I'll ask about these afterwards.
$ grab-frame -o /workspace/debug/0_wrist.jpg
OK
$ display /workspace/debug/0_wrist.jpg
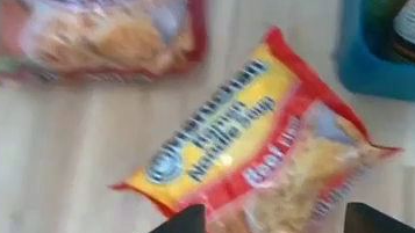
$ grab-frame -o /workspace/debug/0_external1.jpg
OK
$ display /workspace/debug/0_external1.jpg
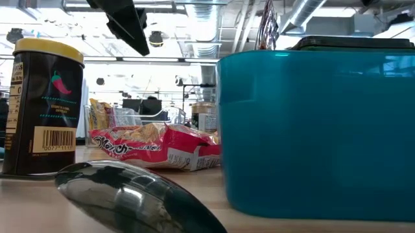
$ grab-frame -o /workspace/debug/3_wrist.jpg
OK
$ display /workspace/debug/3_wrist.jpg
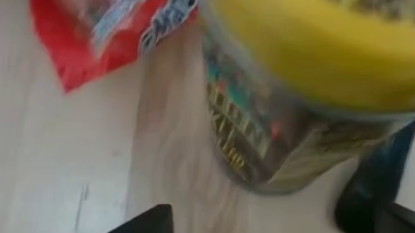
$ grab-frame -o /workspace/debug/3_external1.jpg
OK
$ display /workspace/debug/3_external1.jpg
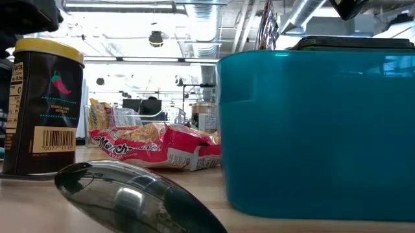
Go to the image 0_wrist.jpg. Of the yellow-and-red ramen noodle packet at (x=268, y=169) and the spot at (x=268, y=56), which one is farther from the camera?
The spot at (x=268, y=56).
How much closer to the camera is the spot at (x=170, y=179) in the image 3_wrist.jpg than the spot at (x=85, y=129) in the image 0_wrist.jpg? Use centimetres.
11.9 cm.
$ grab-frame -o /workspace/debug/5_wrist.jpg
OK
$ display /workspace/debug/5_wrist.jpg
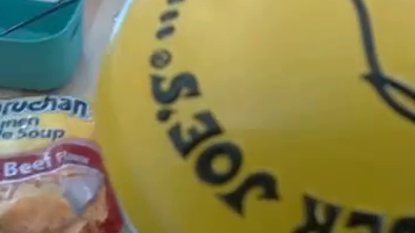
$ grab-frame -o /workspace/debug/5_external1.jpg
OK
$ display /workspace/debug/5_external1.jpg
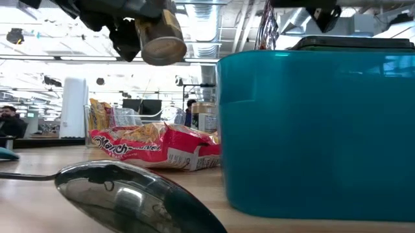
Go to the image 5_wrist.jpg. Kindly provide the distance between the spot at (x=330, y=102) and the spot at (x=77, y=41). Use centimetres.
About 36.2 cm.
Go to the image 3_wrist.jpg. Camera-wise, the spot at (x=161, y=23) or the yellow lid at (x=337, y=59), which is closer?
The yellow lid at (x=337, y=59).
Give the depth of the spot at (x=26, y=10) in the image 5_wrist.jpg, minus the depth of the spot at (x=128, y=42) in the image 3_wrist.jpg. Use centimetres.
26.7 cm.
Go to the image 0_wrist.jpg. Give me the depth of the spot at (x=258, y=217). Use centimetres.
About 20.6 cm.
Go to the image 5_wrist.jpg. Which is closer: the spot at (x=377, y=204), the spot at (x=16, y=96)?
The spot at (x=377, y=204).
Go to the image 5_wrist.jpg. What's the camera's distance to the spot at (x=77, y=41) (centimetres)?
About 36.1 cm.
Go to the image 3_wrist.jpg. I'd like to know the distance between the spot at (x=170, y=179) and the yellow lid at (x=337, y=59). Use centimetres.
About 11.2 cm.
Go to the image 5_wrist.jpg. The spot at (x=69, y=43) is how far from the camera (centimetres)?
About 34.0 cm.
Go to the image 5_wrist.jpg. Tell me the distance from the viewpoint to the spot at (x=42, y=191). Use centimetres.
About 22.7 cm.
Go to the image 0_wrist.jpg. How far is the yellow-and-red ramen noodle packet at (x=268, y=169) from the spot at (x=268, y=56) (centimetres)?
About 7.6 cm.
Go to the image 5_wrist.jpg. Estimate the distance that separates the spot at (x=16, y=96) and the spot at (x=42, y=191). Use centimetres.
About 15.2 cm.
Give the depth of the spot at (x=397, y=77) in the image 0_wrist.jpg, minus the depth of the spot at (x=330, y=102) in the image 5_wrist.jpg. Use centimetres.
19.1 cm.
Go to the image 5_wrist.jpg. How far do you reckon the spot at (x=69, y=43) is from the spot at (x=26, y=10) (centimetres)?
About 9.1 cm.
